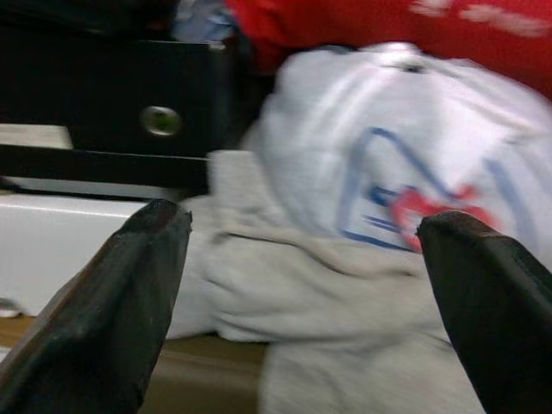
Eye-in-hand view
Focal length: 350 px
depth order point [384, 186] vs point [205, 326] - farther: point [384, 186]
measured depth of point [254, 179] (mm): 269
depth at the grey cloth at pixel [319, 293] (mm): 201
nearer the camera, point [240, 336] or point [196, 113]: point [240, 336]
